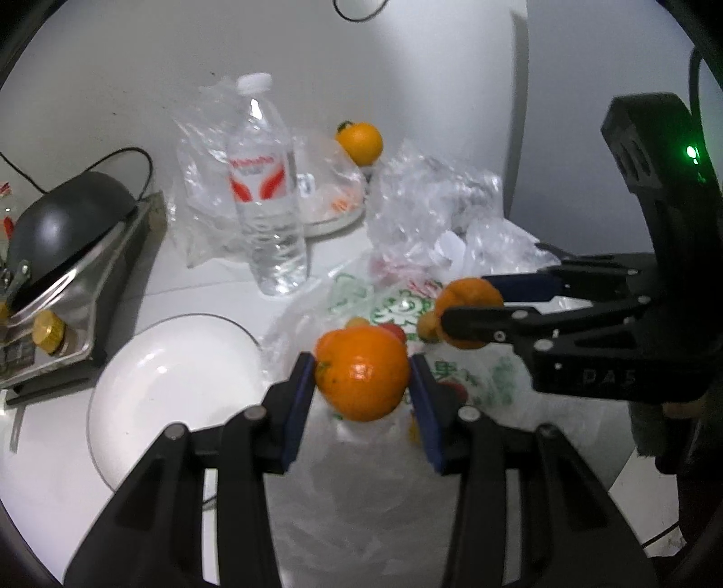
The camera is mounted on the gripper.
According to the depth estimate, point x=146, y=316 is 26.5 cm from the camera.
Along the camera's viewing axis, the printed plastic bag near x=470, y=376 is 21.1 cm out.
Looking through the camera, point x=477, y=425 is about 6.9 cm away.
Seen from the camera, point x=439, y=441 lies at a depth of 7.0 cm.
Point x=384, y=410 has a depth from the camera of 10.5 cm.
